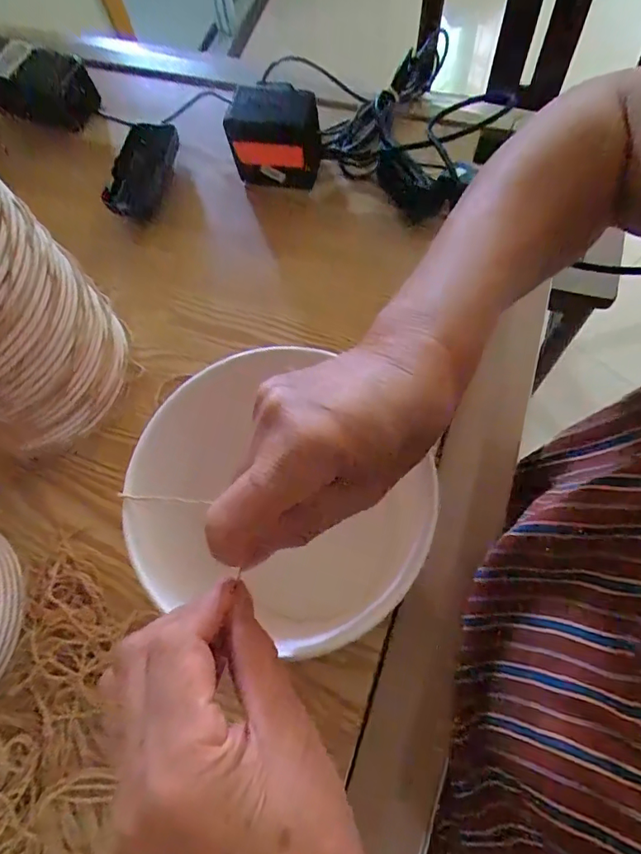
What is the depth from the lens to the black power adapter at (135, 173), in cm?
51.8
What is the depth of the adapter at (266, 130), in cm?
49.3
